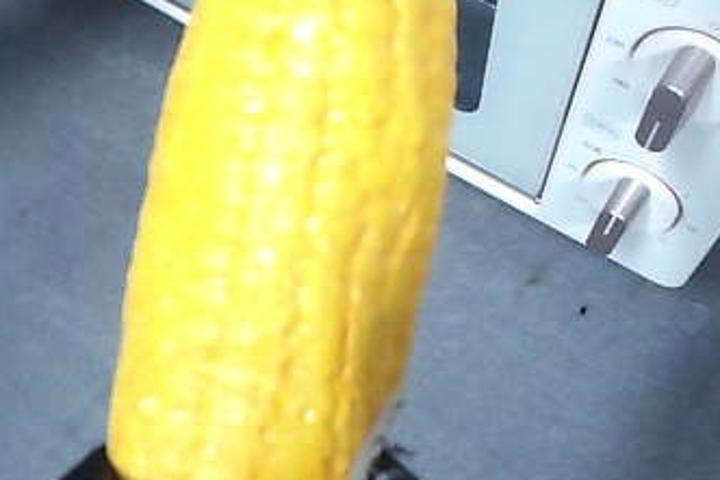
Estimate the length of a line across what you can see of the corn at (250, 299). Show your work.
Real span ≈ 3.5 cm
Edges: (128, 277), (412, 329)
Span in pixels = √((412 − 128)² + (329 − 277)²) = 289 px
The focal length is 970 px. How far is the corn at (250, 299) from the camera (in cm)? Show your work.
Depth = focal length × real span / span in pixels = 970 × 3.5 / 289 = 11.7 cm
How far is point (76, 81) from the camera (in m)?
0.51
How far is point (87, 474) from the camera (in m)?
0.12
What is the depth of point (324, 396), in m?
0.11
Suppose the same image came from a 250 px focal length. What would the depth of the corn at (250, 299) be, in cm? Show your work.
Depth = focal length × real span / span in pixels = 250 × 3.5 / 289 = 3.0 cm
